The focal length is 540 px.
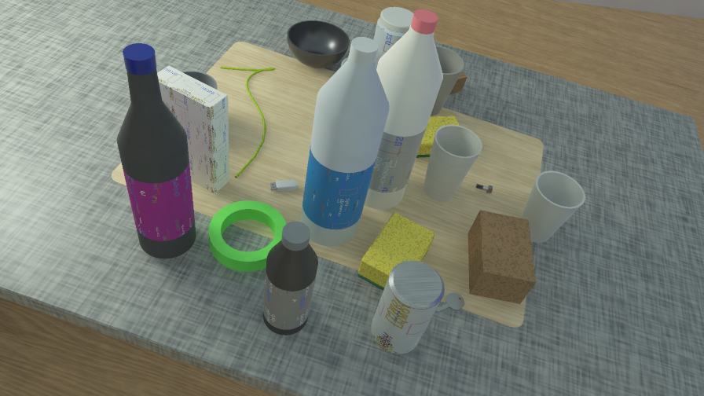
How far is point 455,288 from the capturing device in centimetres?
77.0

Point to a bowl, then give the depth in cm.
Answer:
[317, 43], 111.1 cm

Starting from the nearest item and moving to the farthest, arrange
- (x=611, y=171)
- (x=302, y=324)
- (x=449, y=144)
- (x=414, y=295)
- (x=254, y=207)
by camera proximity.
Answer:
(x=414, y=295) < (x=302, y=324) < (x=254, y=207) < (x=449, y=144) < (x=611, y=171)

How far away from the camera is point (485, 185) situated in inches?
36.41

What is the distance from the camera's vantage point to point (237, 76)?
1.017 meters

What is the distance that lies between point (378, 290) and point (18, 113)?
642mm

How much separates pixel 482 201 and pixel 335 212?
0.294 m

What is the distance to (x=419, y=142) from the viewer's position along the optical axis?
0.766 meters

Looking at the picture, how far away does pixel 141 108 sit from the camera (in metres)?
0.565

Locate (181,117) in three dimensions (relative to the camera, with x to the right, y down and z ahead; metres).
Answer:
(-0.233, -0.110, 0.736)

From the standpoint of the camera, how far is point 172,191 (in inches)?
25.22

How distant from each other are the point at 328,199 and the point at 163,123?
230 mm

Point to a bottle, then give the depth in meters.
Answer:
(155, 162), 0.596 meters

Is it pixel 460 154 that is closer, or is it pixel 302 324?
pixel 302 324

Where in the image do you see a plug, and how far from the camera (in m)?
(284, 185), 0.836 m

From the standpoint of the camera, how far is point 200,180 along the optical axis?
811 mm

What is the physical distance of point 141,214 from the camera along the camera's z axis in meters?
0.665

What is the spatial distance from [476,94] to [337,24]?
0.350 m

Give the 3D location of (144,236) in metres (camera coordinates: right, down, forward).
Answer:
(-0.270, 0.051, 0.700)

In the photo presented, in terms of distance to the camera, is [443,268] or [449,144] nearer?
[443,268]
